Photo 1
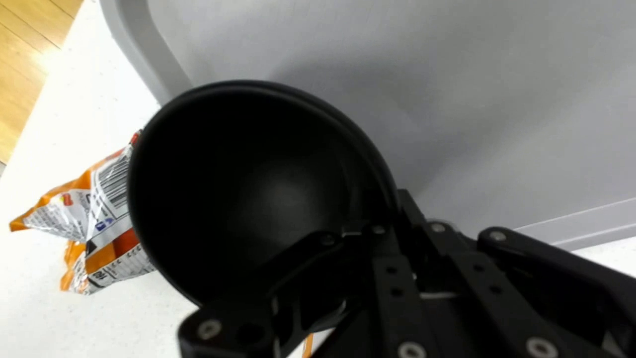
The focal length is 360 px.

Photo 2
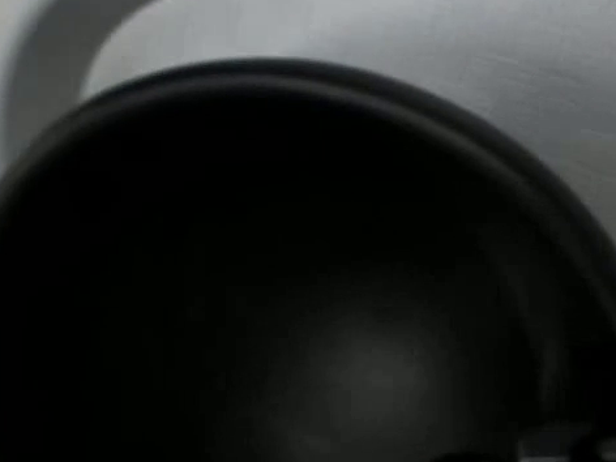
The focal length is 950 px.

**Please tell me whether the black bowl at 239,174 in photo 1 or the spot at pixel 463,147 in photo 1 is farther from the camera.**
spot at pixel 463,147 in photo 1

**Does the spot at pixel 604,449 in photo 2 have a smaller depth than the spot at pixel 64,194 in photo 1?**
Yep

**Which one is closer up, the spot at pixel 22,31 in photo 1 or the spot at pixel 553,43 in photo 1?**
spot at pixel 553,43 in photo 1

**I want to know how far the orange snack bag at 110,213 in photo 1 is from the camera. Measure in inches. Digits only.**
9.8

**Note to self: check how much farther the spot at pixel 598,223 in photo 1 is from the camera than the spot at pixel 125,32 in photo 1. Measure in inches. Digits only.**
1.9

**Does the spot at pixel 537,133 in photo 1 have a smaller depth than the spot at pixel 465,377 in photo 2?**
Nope

